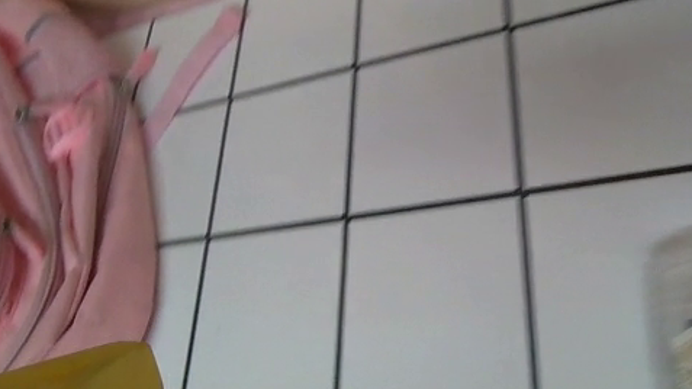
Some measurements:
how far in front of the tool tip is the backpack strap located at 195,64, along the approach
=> About 13.6 inches
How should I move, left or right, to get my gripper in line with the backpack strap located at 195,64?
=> Left
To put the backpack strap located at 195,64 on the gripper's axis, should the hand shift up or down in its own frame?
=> Down
